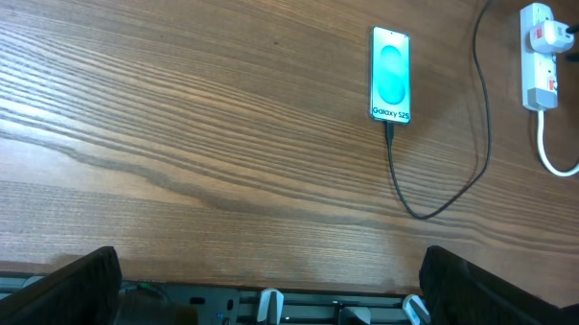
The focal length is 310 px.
Measured along the approach axis, the fingertips are short of the phone at (390, 67) by 41cm.
Lining my fingers up with the phone at (390, 67) takes a sideways move of 18cm right.
